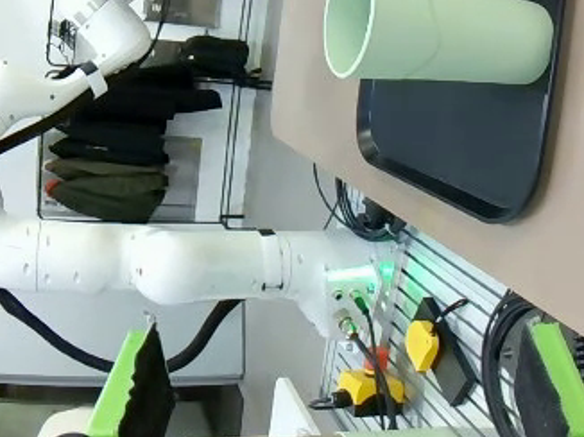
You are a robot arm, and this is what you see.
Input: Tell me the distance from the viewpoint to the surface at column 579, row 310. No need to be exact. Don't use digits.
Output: Forty-three centimetres.
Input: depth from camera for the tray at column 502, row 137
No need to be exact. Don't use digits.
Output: Fifty-two centimetres.
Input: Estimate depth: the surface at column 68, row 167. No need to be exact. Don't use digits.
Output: Three hundred eighty-seven centimetres.
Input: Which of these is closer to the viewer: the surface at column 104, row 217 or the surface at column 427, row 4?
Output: The surface at column 427, row 4.
